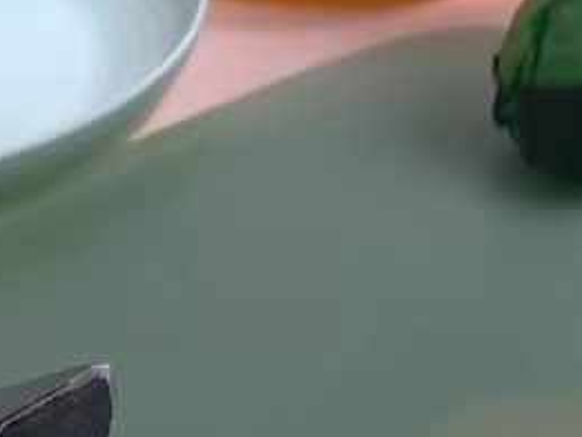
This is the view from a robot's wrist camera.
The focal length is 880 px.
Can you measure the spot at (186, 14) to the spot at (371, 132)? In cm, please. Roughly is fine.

8 centimeters.

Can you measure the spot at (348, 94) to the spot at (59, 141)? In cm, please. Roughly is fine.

9 centimeters.

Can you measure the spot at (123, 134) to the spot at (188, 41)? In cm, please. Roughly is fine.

3 centimeters.

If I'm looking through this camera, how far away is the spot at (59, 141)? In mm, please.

239 millimeters.

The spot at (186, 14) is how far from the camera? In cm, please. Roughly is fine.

30 centimeters.

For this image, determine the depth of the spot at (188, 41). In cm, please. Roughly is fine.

27 centimeters.

